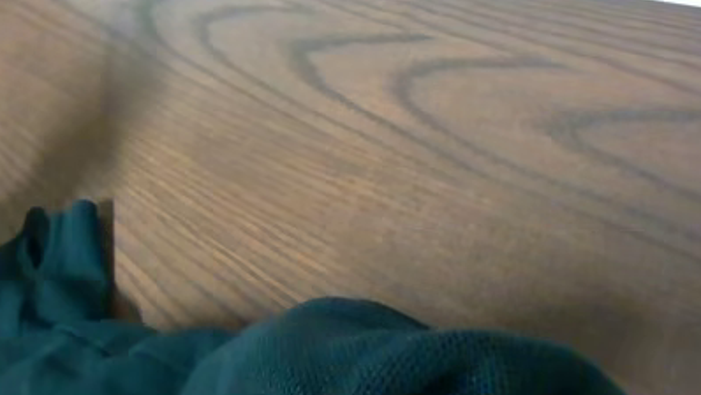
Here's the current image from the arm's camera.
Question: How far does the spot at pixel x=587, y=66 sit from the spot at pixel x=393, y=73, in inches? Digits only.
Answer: 4.7

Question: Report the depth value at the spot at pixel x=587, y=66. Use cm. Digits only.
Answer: 34.2

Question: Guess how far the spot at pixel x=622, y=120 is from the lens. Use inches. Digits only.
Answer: 12.5

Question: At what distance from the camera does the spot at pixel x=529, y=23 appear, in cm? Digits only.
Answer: 37.2

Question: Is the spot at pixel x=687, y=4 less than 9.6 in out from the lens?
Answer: No.

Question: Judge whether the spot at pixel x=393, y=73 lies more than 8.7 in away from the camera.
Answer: Yes.

